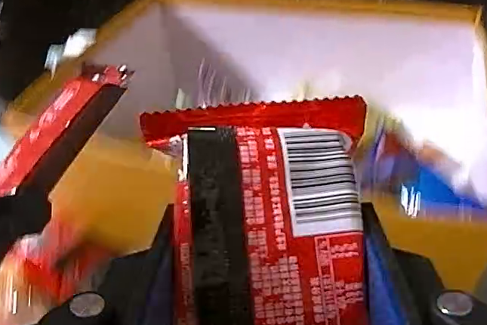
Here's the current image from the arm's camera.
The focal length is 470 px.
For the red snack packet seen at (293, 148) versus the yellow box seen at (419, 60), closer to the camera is the red snack packet.
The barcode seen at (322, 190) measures 17 millimetres across.
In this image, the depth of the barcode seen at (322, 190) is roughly 107 millimetres.
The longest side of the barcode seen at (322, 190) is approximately 26 millimetres.
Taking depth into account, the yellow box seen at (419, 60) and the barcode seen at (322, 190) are 324 millimetres apart.
